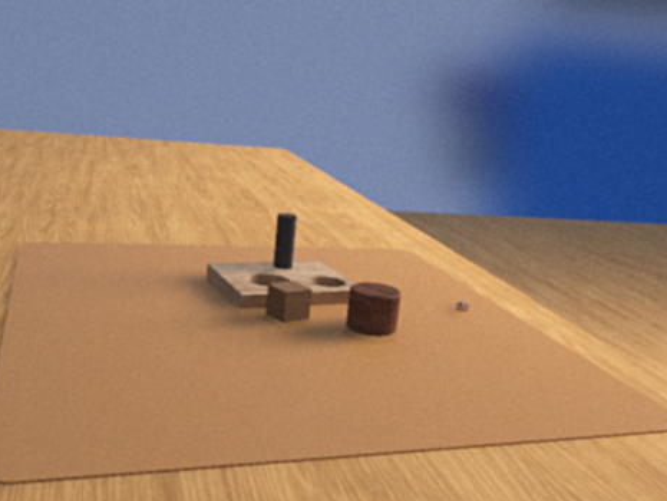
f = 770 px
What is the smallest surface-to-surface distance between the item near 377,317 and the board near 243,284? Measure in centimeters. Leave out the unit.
4
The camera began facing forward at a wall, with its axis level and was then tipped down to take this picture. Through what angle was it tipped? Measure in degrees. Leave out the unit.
13
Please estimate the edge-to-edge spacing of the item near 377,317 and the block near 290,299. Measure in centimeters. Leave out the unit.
3
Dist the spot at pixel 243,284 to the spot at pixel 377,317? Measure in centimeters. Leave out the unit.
12
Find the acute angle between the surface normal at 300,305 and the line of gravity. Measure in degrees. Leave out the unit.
90
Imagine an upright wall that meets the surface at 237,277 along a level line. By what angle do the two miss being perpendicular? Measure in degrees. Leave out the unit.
1
